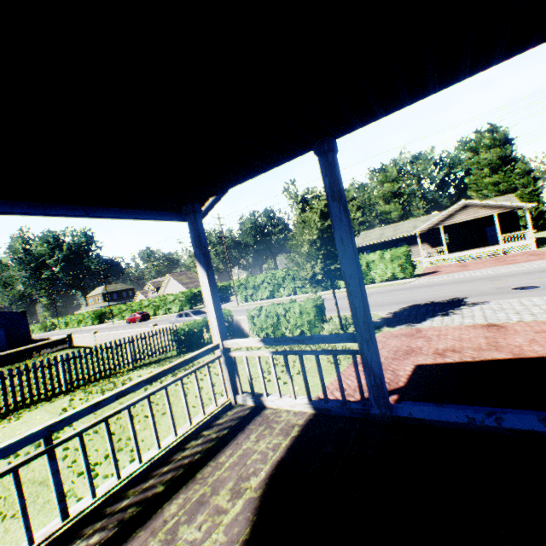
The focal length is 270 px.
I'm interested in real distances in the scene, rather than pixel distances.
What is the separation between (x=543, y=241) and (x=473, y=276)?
23148 millimetres

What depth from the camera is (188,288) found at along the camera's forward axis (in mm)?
57688

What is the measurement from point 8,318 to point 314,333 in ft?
110

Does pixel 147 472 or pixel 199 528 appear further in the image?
pixel 147 472

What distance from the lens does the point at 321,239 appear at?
437 inches

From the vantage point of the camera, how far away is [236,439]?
11.8 feet

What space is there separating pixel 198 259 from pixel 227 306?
33926 mm

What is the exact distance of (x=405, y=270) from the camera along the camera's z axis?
25531mm

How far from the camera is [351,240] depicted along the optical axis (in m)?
3.27

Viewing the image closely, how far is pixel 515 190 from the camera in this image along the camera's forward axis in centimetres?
6253

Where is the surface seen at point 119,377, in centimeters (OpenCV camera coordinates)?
(-550, 375, 980)

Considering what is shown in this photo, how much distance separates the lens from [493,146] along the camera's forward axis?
6269 centimetres

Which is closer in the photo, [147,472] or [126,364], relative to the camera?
[147,472]

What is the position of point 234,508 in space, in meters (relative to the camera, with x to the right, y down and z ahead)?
(-0.36, 2.19, 2.53)

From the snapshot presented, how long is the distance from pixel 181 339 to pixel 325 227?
28.4ft

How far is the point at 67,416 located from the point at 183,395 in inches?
57.0

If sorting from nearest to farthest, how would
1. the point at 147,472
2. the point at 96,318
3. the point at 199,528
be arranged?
the point at 199,528 → the point at 147,472 → the point at 96,318

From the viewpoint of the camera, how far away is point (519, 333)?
26.8 ft

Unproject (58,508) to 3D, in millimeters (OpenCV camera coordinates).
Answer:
(-2083, 2282, 2650)

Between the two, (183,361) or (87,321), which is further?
(87,321)

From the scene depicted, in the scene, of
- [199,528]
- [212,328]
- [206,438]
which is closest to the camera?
[199,528]

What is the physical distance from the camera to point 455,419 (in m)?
2.97

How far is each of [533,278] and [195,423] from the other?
772 inches
